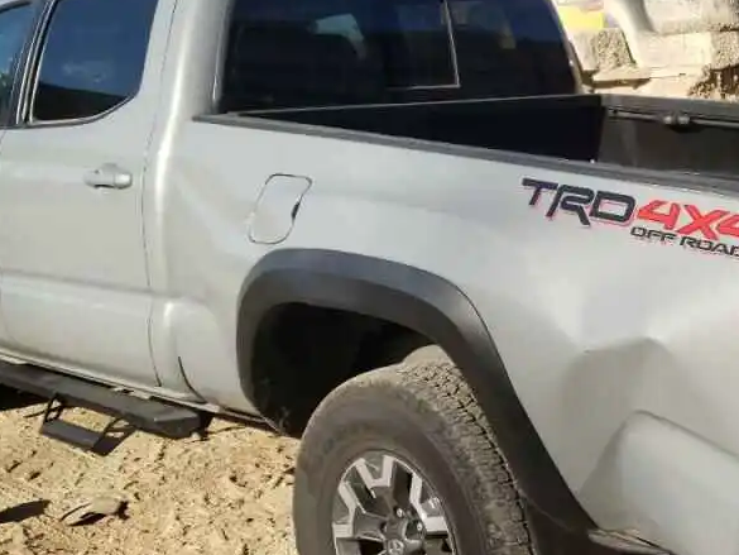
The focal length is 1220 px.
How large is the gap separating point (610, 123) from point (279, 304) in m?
2.24

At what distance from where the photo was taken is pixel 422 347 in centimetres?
340

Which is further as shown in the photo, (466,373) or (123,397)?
(123,397)

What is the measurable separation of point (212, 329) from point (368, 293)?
30.2 inches

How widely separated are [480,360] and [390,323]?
0.62 metres

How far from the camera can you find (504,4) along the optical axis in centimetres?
483

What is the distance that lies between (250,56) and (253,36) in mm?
70

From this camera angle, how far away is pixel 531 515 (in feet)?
9.44

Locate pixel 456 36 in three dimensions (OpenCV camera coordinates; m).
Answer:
(0.34, -0.93, 4.65)

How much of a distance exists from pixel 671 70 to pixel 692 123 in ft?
11.3

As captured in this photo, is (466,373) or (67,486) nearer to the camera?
(466,373)

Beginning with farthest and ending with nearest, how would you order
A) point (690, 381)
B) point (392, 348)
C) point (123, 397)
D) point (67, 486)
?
1. point (67, 486)
2. point (123, 397)
3. point (392, 348)
4. point (690, 381)

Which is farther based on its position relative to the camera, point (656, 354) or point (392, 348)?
point (392, 348)

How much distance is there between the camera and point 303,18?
422 cm

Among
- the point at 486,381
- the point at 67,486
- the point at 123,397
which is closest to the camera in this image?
the point at 486,381

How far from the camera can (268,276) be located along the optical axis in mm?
3427

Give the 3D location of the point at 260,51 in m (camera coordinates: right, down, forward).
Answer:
(-0.36, -0.75, 4.11)

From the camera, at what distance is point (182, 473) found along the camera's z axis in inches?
208

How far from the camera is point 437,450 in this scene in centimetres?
300

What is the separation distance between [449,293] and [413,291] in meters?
0.11

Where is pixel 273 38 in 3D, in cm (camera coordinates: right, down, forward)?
(-32, -80, 414)

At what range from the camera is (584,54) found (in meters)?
8.57

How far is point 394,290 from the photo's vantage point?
3054 millimetres
